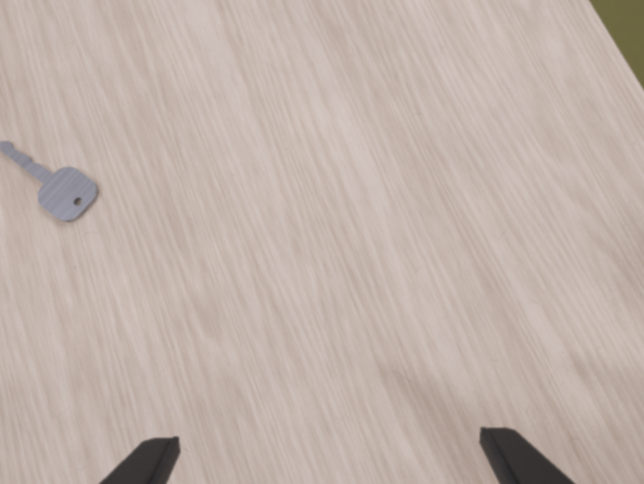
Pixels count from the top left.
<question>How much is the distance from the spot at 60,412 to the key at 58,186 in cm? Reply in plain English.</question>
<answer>Looks like 10.3 centimetres.</answer>
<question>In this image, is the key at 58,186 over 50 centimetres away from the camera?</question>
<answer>no</answer>
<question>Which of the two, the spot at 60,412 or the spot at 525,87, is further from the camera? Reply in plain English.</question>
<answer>The spot at 525,87 is further.</answer>
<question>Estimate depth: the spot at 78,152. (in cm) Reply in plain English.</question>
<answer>Looks like 23.9 centimetres.</answer>
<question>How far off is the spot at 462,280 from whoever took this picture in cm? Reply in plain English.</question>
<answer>It's roughly 21.8 centimetres from the lens.</answer>
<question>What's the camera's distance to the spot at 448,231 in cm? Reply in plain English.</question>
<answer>Estimated at 22.5 centimetres.</answer>
